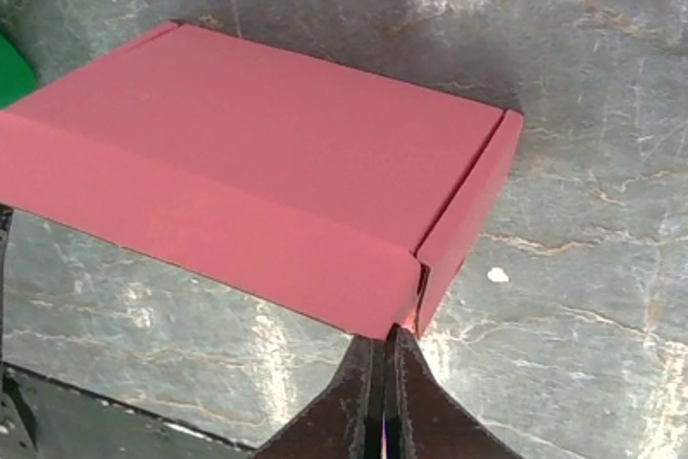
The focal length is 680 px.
Can you tell me which way the gripper should slide sideways to avoid the paper box at pixel (323, 188)?
right

do the fingertips undershoot the paper box at pixel (323, 188) when the gripper goes 6.6 cm forward?
no

